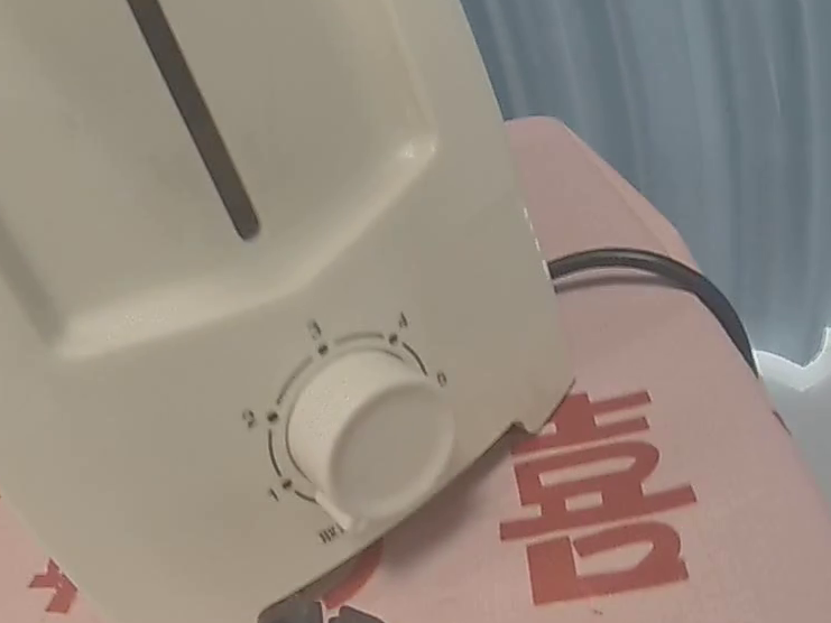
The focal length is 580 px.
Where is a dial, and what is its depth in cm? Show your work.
Location: (370, 439)
Endpoints: (307, 479), (435, 386)
Apparent size = √((435 - 307)² + (479 - 386)²) = 158 px
True size ≈ 2.8 cm
Distance = focal length × true size / apparent size = 580 × 2.8 / 158 = 10.3 cm
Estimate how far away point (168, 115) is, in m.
0.09
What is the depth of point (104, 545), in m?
0.10
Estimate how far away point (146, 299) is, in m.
0.09
